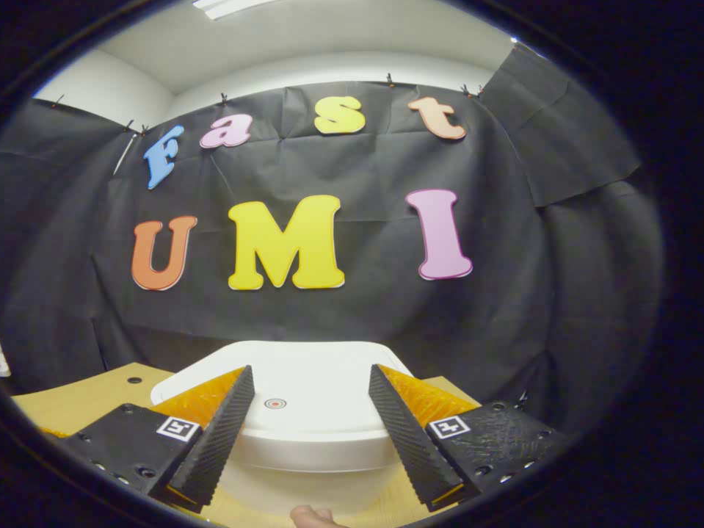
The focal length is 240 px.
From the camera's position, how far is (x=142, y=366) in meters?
0.536

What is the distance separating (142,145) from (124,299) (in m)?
0.929

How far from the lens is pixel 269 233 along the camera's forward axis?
671 millimetres

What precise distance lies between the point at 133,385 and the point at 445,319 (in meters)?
1.028

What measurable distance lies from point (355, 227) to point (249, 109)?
0.793 meters

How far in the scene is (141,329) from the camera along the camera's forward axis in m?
0.570

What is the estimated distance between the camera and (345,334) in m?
0.642

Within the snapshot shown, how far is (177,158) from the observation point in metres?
0.685

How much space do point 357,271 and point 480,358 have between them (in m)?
0.542

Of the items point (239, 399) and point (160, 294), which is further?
point (160, 294)

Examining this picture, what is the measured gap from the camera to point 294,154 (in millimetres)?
721

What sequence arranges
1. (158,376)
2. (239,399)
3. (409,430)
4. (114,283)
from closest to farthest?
(409,430) → (239,399) → (158,376) → (114,283)

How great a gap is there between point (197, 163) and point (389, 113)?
0.795 m

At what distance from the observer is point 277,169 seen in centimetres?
70.8

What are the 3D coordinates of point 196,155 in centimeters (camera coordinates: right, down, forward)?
(-60.0, -51.7, 69.0)

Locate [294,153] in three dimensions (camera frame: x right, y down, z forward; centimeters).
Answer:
(-18.7, -44.7, 72.1)

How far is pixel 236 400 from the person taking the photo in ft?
0.317

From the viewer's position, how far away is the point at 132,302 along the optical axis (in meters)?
0.577

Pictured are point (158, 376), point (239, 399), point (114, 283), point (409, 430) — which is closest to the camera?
point (409, 430)

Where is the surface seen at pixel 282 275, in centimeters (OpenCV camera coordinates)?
(-20.3, 3.6, 66.0)

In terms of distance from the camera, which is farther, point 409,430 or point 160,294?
point 160,294

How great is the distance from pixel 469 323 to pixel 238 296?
2.396 feet

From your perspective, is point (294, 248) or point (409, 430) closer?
point (409, 430)
